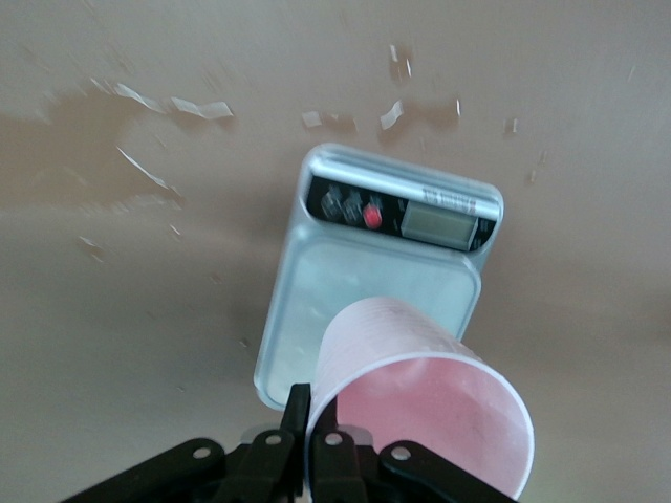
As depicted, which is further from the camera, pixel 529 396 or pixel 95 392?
pixel 529 396

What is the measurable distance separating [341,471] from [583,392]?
0.392 metres

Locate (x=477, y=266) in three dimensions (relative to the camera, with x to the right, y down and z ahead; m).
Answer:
(0.105, 0.008, 0.308)

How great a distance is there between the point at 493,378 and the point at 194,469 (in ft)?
0.326

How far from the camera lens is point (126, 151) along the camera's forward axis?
264 millimetres

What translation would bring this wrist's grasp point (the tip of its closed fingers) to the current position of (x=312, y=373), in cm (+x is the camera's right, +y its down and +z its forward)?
(-0.9, 2.6, 14.2)

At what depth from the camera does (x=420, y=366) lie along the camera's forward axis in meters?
0.198

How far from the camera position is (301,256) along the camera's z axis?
273mm

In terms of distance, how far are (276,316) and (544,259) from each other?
0.732ft

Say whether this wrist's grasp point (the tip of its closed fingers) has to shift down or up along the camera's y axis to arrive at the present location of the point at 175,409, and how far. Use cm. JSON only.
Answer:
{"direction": "down", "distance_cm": 6.8}

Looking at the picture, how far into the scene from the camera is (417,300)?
29.4 centimetres

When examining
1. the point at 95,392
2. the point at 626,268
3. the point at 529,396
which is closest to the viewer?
the point at 95,392

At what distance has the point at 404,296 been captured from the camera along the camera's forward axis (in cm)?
29.2

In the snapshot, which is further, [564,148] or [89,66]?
[564,148]

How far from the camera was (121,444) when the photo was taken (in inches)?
13.79

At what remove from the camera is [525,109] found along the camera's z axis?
11.28 inches

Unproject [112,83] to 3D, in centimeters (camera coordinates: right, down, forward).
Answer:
(-14.0, -10.7, 24.9)

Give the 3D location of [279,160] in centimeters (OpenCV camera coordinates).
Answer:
(-4.1, -6.5, 27.9)

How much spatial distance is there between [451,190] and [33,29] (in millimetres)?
274

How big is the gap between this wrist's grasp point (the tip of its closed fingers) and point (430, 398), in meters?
0.056

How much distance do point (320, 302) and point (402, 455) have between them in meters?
0.181

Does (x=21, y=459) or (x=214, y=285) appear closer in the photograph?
(x=214, y=285)

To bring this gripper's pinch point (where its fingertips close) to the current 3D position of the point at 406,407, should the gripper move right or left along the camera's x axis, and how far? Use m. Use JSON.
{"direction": "right", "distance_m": 0.042}

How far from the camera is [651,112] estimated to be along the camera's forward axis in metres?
0.299

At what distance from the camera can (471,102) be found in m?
0.280

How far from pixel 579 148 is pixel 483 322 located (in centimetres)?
15.6

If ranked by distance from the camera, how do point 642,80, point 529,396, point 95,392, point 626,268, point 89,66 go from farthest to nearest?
point 529,396 → point 626,268 → point 95,392 → point 642,80 → point 89,66
